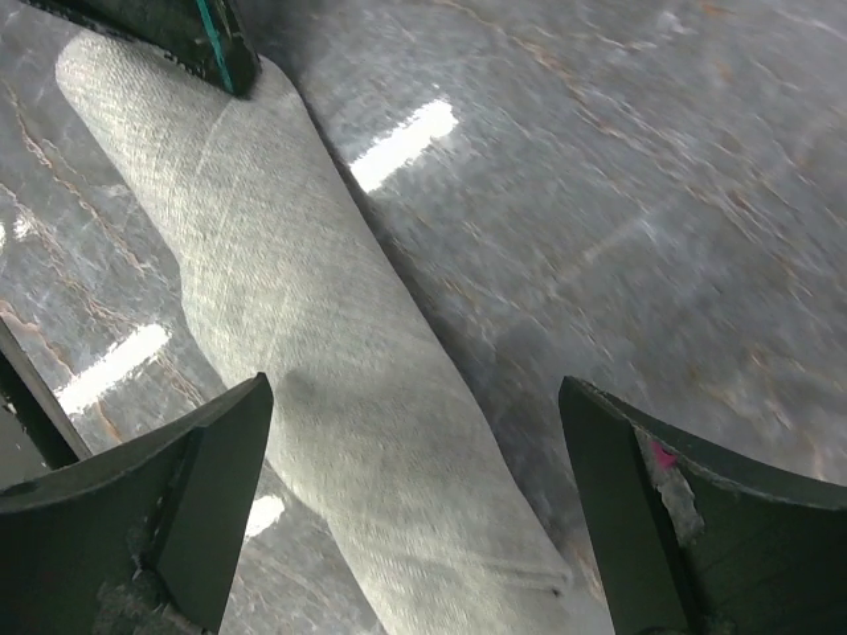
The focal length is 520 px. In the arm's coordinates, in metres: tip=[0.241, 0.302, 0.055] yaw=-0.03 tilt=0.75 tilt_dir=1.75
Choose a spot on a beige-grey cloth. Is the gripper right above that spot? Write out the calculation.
Beige-grey cloth: pixel (384, 443)
Where the gripper would land: (419, 383)
Error right in the picture ≈ -0.009 m
Error up in the picture ≈ -0.017 m
Picture right, in the arm's axes = (cos(yaw), sin(yaw)) = (cos(-0.03), sin(-0.03)) = (1.000, -0.030)
Picture up, in the arm's axes = (-sin(yaw), cos(yaw)) = (0.030, 1.000)
Move = error right · picture right + error up · picture up = -0.009 · (1.000, -0.030) + (-0.017) · (0.030, 1.000) = (-0.010, -0.017) m
Goal = tip + move = (0.241, 0.302) + (-0.010, -0.017) = (0.231, 0.285) m
Length of the move = √((-0.010)² + (-0.017)²) = 0.01972 m
Lined up (within 0.02 m)? 0.01972 < 0.02, so yes
